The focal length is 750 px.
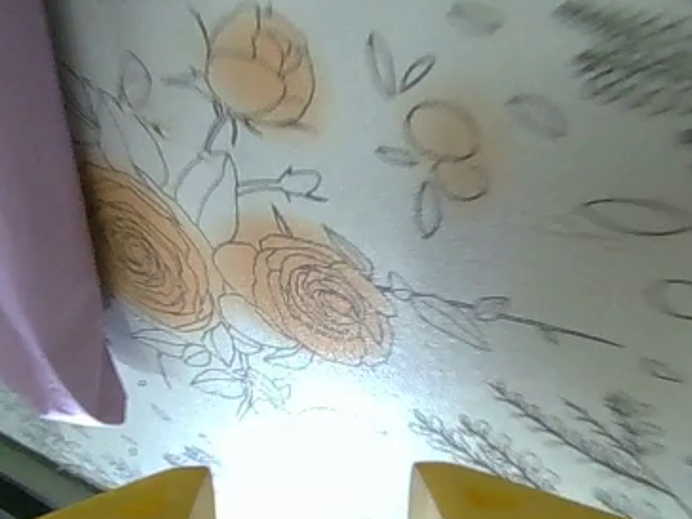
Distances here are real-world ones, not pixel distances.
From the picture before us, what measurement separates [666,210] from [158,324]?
0.346 feet

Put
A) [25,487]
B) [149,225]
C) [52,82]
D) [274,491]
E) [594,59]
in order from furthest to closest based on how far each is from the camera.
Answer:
[25,487] > [274,491] > [149,225] > [52,82] > [594,59]

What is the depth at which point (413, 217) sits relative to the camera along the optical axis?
97mm

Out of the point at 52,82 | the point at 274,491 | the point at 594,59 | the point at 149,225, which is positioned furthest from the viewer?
the point at 274,491

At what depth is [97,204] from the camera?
13.7cm

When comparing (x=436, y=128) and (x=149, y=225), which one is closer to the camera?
(x=436, y=128)

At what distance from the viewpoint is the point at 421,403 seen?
12.1 centimetres

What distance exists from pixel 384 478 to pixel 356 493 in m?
0.01

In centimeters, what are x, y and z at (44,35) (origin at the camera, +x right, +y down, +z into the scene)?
(-4.4, -3.3, 10.4)

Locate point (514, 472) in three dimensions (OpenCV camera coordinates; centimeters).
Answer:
(2.6, 3.3, 11.9)

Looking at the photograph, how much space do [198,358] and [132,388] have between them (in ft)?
0.12

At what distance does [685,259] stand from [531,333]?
2.4cm

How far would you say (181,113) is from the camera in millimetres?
108

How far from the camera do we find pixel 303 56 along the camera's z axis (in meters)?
0.09

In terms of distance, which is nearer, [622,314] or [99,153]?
[622,314]

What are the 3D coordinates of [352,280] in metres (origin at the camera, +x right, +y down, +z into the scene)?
(0.001, 0.003, 0.111)

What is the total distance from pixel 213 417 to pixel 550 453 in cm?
8.0

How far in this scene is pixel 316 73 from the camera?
0.09 m

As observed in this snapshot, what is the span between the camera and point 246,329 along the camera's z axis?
0.14m

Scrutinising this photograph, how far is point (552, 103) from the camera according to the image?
0.08 meters

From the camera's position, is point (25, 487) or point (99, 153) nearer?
point (99, 153)

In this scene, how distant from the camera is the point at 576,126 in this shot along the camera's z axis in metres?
0.08

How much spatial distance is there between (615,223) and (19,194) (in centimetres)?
8.7
